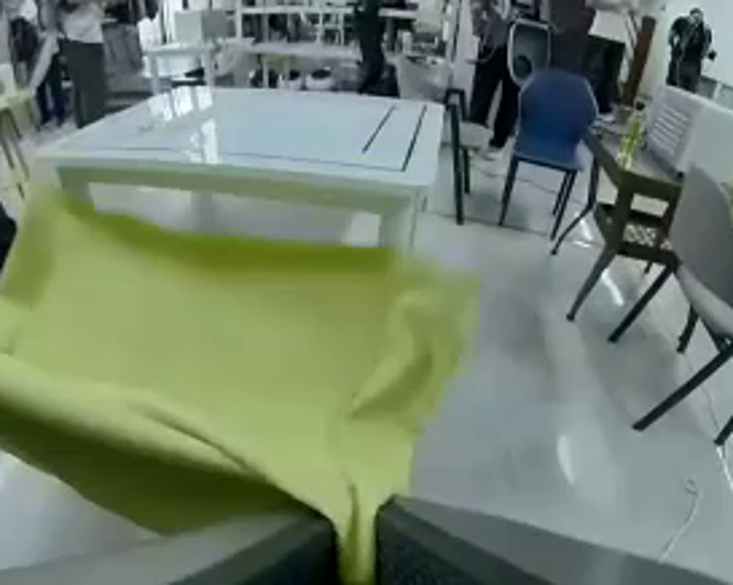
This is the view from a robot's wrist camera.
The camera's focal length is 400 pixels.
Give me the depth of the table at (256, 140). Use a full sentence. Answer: The estimated depth of the table at (256, 140) from the camera is 0.84 meters.
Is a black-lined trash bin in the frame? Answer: Nope
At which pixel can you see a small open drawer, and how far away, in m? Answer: I can't spot any small open drawer.
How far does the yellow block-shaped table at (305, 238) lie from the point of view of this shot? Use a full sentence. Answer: I can't see the yellow block-shaped table here.
